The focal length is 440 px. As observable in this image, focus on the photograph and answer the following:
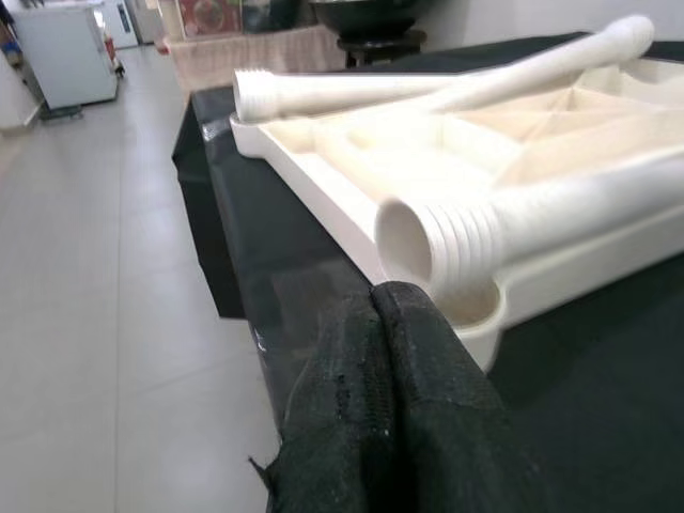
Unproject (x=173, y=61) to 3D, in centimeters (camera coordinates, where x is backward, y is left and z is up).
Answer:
(-121.2, 48.8, 54.0)

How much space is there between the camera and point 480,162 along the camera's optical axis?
0.349 meters

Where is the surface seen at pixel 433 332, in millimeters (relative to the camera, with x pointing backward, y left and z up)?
(-74, -14, -13)

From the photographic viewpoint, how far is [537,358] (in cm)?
20.2

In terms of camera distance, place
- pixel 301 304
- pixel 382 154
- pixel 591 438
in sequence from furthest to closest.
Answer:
1. pixel 382 154
2. pixel 301 304
3. pixel 591 438

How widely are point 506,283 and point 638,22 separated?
1.540 ft

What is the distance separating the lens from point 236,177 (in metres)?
0.393

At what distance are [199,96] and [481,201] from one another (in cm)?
59.5

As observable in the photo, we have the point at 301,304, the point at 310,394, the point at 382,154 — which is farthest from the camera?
the point at 382,154

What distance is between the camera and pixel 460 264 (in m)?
0.159

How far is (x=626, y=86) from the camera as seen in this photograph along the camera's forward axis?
0.463 meters

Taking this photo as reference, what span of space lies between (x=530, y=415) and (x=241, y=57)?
4.364ft

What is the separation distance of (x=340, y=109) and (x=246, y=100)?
0.090 m

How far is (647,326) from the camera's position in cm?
21.7

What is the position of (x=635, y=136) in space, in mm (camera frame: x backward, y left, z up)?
(-338, -224, 92)

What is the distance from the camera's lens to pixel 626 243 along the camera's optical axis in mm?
212

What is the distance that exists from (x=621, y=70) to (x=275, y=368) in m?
0.484

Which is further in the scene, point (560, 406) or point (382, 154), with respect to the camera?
point (382, 154)

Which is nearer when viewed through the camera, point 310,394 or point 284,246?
point 310,394

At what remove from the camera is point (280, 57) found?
1.319 meters

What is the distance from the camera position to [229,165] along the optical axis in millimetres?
419

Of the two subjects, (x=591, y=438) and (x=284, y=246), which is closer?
(x=591, y=438)

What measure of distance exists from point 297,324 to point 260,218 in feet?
0.399
